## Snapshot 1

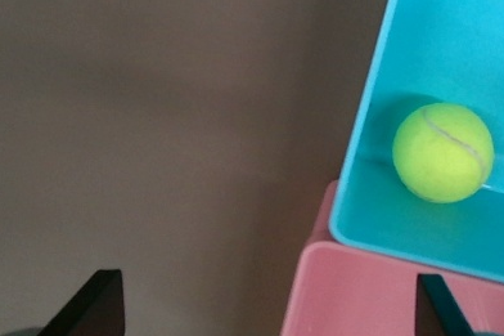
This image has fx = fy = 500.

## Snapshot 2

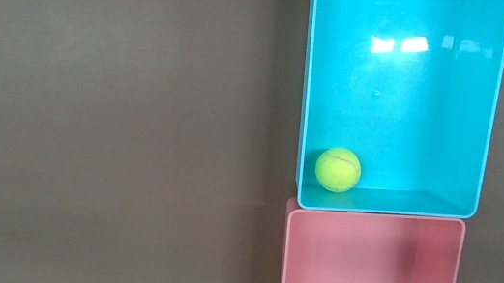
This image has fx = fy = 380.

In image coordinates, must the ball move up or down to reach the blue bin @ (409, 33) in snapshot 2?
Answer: up
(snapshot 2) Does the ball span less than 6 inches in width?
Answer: yes
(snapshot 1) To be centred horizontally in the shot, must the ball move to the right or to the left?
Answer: left
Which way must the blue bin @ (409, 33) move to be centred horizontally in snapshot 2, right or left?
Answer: left
